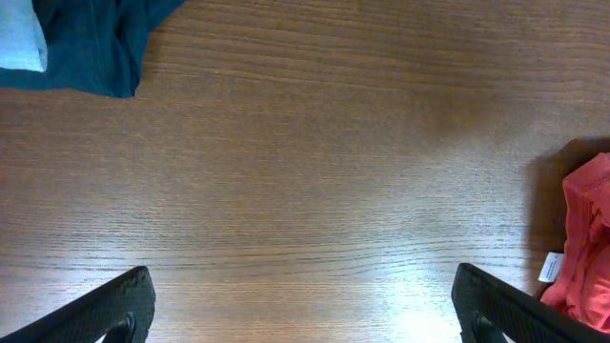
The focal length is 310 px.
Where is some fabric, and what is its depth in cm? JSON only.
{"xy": [22, 37], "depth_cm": 14.4}
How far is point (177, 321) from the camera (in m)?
0.29
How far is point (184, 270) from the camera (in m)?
0.27
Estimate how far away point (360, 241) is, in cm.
27.8
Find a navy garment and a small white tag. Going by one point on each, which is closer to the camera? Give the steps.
Navy garment: pixel (96, 30), depth ≈ 17.2 cm
Small white tag: pixel (551, 268), depth ≈ 31.0 cm
Comparison: 17.2 < 31.0
Closer to the camera: navy garment
